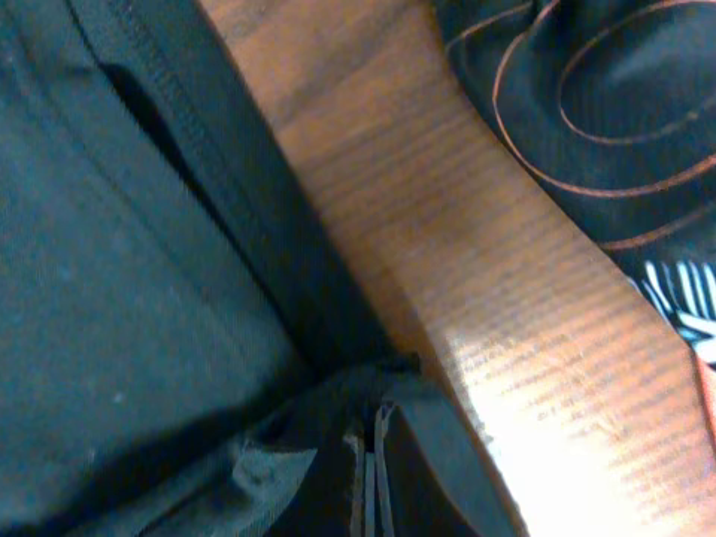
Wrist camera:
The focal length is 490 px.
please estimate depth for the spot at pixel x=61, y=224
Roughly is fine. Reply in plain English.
13 cm from the camera.
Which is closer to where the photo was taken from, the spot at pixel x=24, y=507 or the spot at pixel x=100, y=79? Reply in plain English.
The spot at pixel x=100, y=79 is closest.
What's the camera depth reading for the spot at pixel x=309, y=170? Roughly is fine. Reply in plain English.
Somewhere near 13 cm.
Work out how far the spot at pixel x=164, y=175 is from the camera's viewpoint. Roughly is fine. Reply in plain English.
It's 13 cm away.
